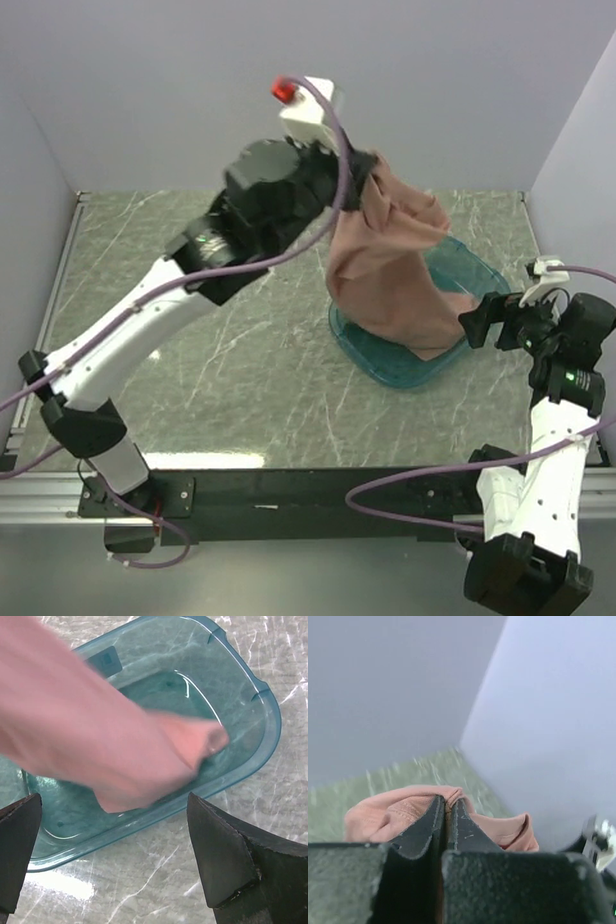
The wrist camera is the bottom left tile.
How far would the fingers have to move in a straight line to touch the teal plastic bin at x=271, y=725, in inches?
8.1 inches
